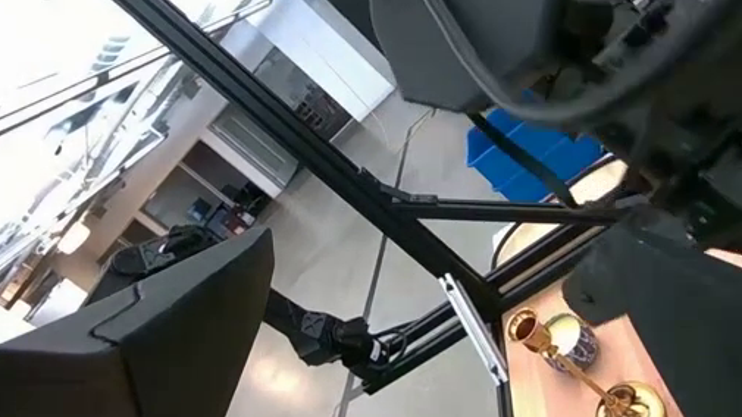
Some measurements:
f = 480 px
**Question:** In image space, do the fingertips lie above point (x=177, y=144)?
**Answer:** no

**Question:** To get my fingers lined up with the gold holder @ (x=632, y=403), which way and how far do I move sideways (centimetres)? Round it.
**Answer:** right by 21

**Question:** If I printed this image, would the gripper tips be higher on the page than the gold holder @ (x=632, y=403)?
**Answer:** yes

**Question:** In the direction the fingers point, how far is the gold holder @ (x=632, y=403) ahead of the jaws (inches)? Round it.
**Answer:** 9

